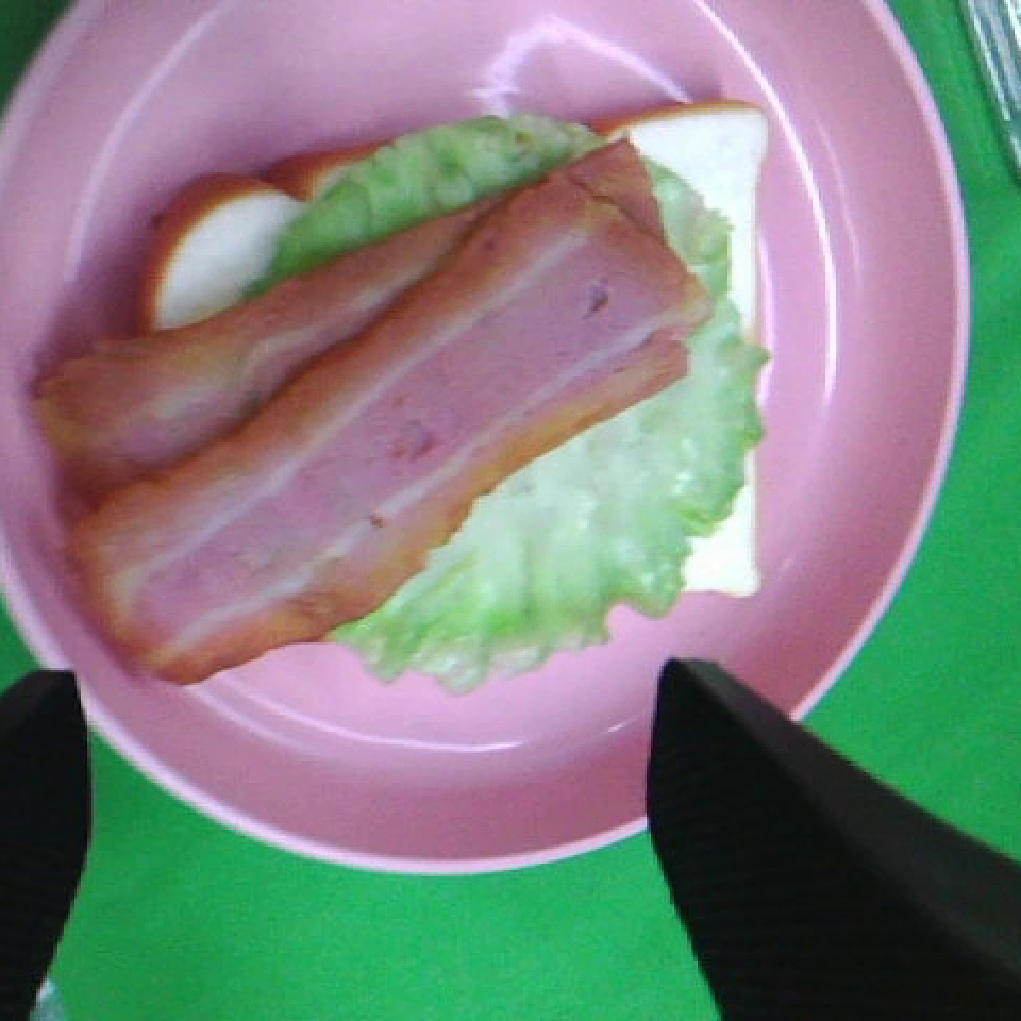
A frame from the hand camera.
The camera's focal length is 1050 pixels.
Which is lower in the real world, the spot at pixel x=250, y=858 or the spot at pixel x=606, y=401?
spot at pixel x=250, y=858
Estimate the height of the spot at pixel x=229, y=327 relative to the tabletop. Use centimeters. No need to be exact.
3
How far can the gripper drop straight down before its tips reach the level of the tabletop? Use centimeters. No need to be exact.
11
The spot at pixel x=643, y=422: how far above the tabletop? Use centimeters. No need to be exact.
3
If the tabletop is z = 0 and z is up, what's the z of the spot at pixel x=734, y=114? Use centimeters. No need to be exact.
2
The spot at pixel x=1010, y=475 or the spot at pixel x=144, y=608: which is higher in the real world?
spot at pixel x=144, y=608
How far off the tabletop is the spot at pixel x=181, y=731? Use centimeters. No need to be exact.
2
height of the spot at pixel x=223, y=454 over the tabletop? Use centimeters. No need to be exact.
3
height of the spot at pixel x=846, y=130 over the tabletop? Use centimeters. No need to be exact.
2
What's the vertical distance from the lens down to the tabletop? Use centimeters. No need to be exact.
21
